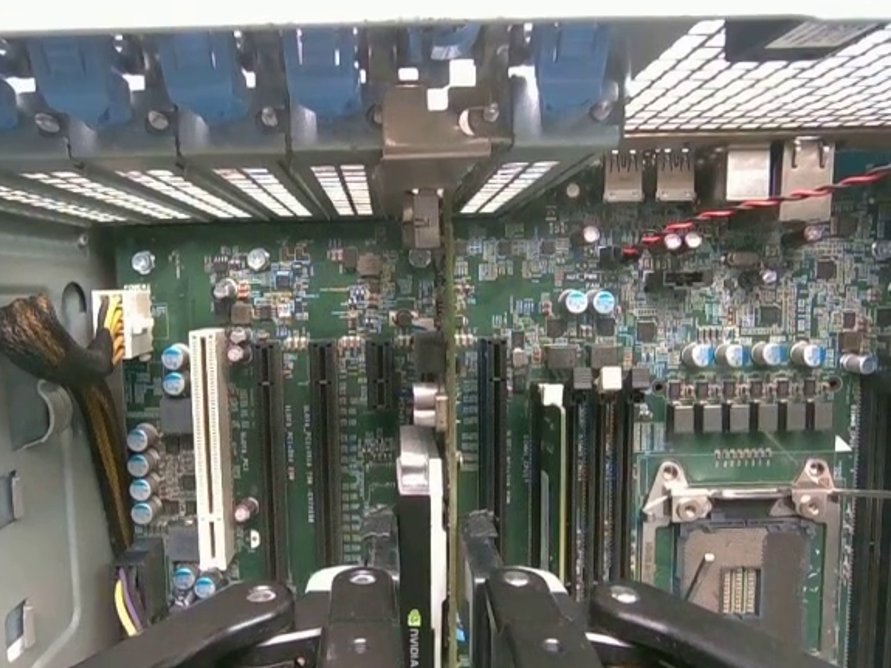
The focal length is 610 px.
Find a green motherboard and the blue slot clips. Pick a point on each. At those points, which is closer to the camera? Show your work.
Green motherboard: at (319, 273), depth ≈ 22.2 cm
Blue slot clips: at (196, 81), depth ≈ 9.8 cm
Compare the depths: 9.8 < 22.2
Answer: blue slot clips
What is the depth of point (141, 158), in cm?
11.5
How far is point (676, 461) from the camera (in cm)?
22.8
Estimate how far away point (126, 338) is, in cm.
20.1
